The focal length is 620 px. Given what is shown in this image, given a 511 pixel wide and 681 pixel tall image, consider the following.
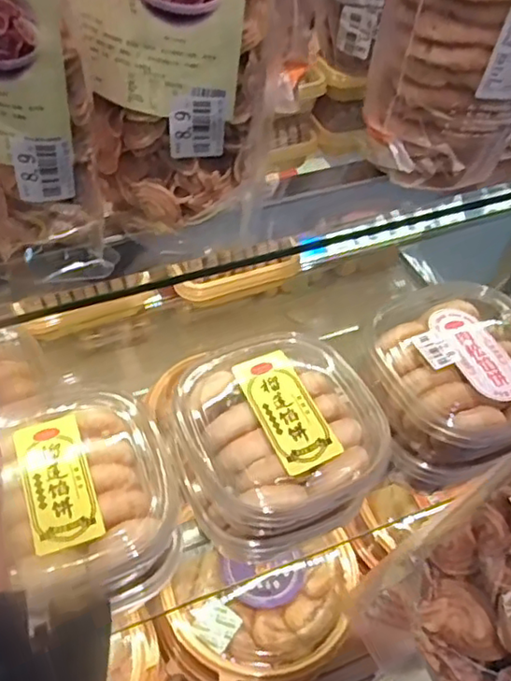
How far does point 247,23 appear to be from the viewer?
0.306 meters

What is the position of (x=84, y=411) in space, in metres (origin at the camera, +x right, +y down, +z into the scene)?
(-0.142, 0.059, 0.501)

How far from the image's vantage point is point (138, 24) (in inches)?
11.90

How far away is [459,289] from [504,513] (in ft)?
1.334

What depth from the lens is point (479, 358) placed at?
1.897 feet

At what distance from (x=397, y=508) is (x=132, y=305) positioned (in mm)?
425

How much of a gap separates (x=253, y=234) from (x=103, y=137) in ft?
0.932

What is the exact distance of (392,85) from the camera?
1.412ft

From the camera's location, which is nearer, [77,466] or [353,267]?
[77,466]

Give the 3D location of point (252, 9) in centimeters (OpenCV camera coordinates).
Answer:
(-0.2, -16.2, 30.5)

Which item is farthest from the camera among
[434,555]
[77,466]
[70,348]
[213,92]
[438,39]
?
[70,348]

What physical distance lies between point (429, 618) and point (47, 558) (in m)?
0.268

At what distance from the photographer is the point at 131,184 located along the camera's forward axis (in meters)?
0.376

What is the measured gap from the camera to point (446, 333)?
23.40 inches

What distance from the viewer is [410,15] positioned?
400mm

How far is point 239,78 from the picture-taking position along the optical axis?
31.9 cm

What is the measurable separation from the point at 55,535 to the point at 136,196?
0.248 meters

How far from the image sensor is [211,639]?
688mm

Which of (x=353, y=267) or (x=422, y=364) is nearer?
(x=422, y=364)

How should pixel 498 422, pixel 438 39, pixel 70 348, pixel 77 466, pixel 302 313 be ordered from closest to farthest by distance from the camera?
1. pixel 438 39
2. pixel 77 466
3. pixel 498 422
4. pixel 70 348
5. pixel 302 313

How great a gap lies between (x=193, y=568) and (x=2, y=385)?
0.315 metres

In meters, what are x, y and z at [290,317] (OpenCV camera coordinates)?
(0.072, -0.049, 1.310)

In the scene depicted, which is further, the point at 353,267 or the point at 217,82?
the point at 353,267
